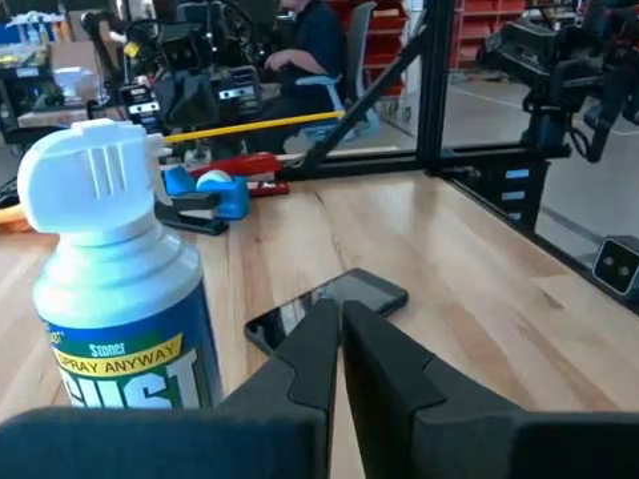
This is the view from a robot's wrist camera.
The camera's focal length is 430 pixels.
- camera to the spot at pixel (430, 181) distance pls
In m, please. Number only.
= 0.742
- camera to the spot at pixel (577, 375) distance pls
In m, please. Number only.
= 0.338
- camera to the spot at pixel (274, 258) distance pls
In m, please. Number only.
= 0.516
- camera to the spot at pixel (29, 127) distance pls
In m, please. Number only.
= 2.004
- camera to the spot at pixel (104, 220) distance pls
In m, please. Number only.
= 0.151
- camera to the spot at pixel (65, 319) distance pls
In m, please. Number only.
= 0.152
